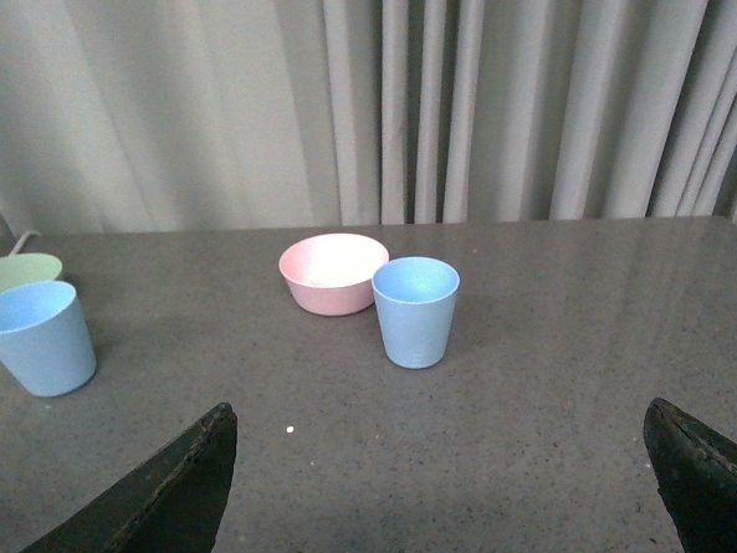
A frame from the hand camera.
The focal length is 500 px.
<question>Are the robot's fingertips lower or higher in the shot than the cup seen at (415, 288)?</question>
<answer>lower</answer>
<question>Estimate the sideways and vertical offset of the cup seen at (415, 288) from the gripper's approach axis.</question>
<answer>7 mm right, 153 mm down</answer>
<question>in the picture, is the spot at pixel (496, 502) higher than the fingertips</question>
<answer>no</answer>
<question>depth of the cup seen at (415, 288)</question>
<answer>469 mm</answer>
